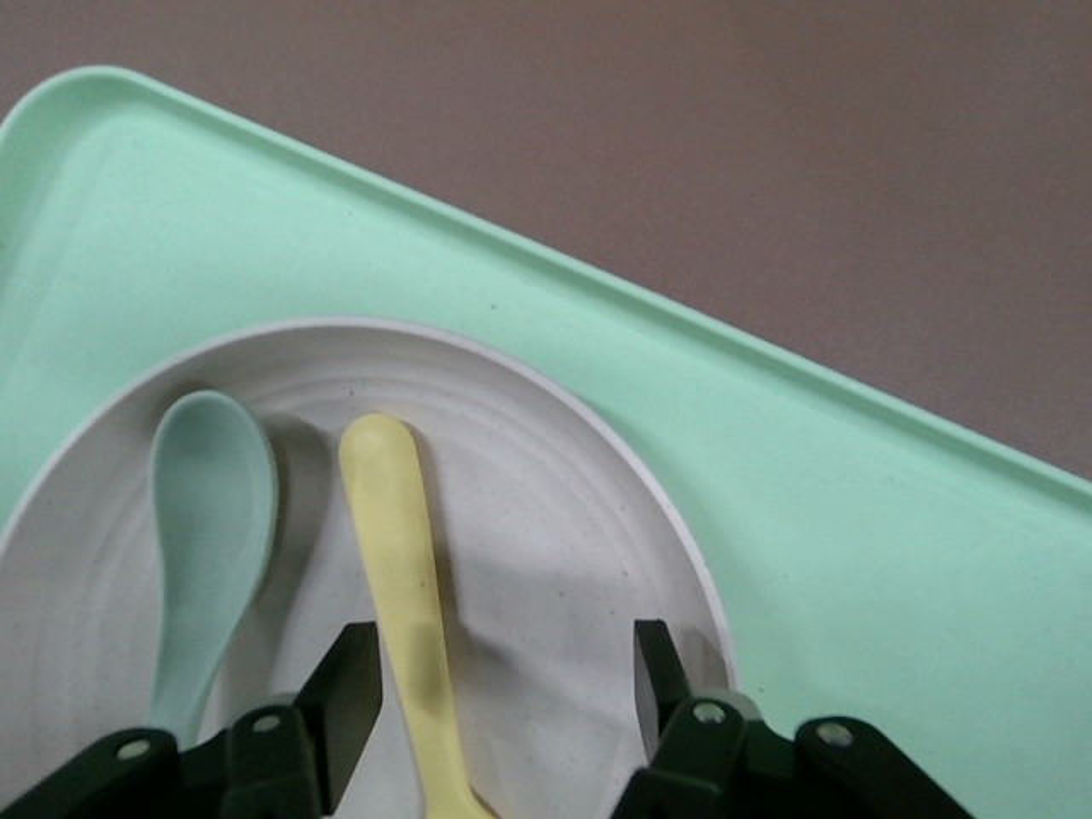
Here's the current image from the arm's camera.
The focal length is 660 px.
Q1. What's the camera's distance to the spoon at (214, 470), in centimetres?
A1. 17.0 centimetres

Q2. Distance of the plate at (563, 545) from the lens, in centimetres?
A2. 17.9 centimetres

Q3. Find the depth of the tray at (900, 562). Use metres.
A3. 0.171 metres

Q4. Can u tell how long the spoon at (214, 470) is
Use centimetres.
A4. 7.6 centimetres

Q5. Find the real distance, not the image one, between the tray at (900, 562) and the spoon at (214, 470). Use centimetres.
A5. 18.0 centimetres

